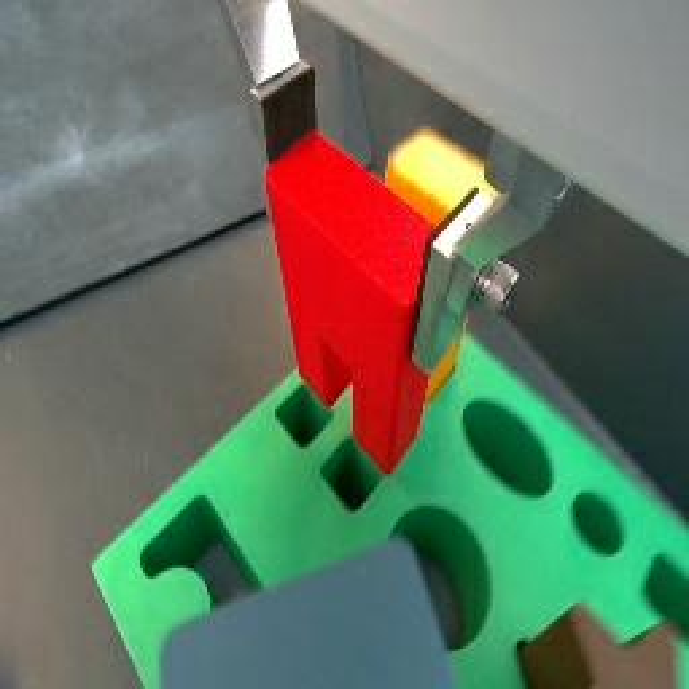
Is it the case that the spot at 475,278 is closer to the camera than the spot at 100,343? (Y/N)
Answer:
Y.
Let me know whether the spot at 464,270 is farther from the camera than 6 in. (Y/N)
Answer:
N.
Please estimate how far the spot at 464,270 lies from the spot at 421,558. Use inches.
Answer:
Approximately 7.0 in.
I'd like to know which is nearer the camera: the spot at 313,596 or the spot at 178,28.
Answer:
The spot at 313,596.
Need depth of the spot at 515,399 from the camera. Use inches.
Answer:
Approximately 10.2 in.
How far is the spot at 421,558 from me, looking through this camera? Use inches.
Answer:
Approximately 9.9 in.
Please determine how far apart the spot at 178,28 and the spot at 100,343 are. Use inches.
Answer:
Approximately 9.0 in.
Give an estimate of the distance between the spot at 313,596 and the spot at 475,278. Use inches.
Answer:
Approximately 2.9 in.
